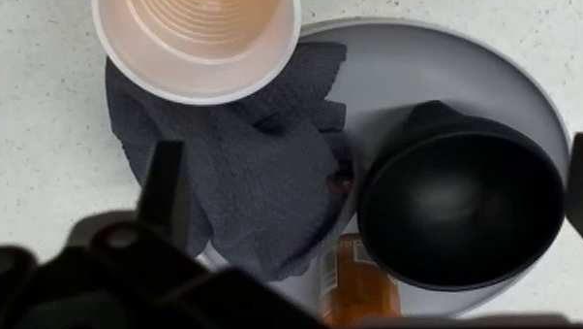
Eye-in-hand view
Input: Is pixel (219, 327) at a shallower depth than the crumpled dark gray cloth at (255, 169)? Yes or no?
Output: Yes
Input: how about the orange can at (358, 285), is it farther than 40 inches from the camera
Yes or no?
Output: No
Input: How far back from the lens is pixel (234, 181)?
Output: 15.4 inches
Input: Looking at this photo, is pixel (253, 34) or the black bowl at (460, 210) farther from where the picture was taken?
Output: The black bowl at (460, 210)
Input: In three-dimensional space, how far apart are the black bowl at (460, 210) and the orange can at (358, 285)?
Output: 3.4 inches
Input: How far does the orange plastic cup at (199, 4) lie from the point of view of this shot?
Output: 15.2 inches
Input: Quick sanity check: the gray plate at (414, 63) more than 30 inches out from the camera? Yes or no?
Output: No
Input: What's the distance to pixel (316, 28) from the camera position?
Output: 16.5 inches
